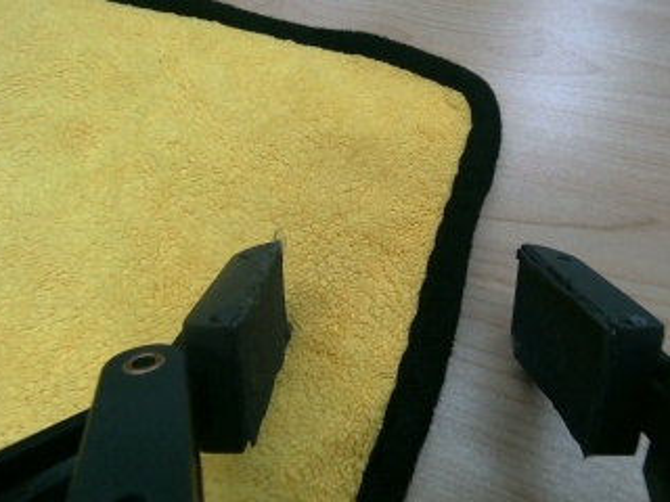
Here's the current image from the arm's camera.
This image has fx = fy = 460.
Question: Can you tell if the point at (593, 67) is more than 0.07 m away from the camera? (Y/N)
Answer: Y.

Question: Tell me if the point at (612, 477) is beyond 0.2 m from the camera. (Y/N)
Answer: N.

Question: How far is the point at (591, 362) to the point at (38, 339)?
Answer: 0.107 m.

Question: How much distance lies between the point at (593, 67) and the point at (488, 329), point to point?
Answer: 0.109 m.

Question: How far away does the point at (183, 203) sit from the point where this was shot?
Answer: 0.123 m.

